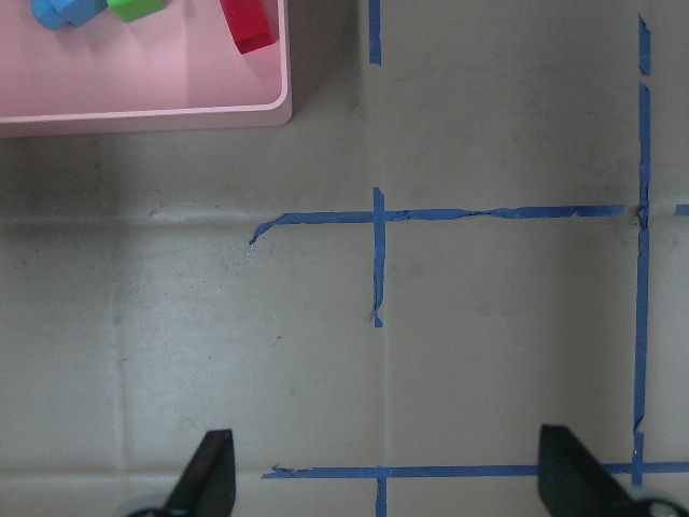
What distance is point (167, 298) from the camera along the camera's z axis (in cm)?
46.2

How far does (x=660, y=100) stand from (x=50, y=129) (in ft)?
1.701

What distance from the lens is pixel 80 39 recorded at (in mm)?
444

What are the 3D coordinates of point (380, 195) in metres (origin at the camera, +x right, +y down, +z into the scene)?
(0.030, -0.057, 0.450)

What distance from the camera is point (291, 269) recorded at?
45.8 centimetres

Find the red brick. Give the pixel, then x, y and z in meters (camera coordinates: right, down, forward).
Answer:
(250, 24), at (-0.080, -0.193, 0.413)

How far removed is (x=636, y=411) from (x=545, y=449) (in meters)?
0.395

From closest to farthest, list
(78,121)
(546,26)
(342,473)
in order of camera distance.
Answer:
(78,121) < (546,26) < (342,473)

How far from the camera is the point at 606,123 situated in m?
0.441

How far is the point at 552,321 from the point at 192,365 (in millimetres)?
335

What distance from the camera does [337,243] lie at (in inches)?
17.91

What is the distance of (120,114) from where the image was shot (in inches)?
13.76

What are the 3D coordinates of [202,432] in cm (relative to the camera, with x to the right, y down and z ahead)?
(-13.5, 16.4, 47.2)

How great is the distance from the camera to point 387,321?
46.0cm

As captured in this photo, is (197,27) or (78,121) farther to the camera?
(197,27)

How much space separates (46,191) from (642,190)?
1.764 ft

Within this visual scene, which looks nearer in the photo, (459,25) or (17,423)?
(459,25)

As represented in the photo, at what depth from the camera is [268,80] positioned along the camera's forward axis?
1.454ft
